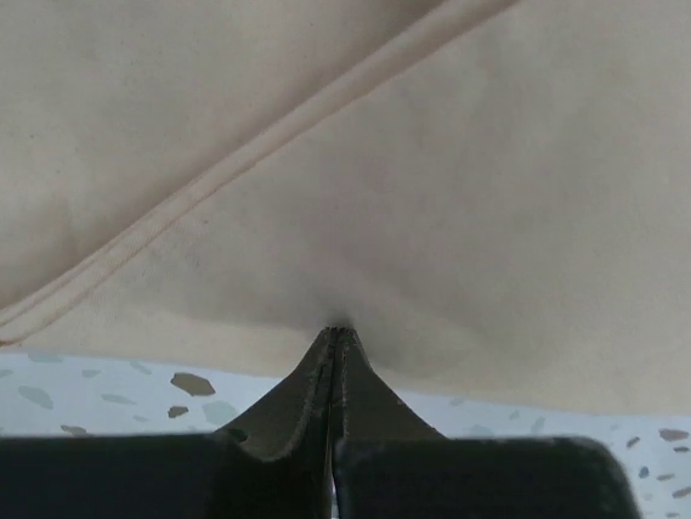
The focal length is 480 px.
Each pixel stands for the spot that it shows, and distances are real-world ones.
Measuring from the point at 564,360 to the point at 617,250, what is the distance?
0.152 feet

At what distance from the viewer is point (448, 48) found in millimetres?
115

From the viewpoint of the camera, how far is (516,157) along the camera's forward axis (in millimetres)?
132

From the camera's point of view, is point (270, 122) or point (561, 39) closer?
point (561, 39)

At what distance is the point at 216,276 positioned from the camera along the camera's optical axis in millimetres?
160

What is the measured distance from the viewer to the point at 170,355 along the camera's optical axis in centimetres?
18.4

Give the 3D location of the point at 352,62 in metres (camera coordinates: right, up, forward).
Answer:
(0.002, 0.052, 0.123)

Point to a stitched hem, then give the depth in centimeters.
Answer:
[273, 131], 13.6 centimeters

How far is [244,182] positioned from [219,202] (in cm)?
1.1

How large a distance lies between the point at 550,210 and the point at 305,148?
76 mm

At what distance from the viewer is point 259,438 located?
0.071 metres

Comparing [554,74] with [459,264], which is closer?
[554,74]

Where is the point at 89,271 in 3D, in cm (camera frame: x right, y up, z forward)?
(-8.7, -0.4, 16.4)

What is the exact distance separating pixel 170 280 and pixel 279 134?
0.210ft

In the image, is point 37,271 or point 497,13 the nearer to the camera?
point 497,13

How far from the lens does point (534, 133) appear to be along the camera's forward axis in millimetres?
128

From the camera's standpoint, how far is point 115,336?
0.179 meters

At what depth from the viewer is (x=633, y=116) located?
0.405 ft
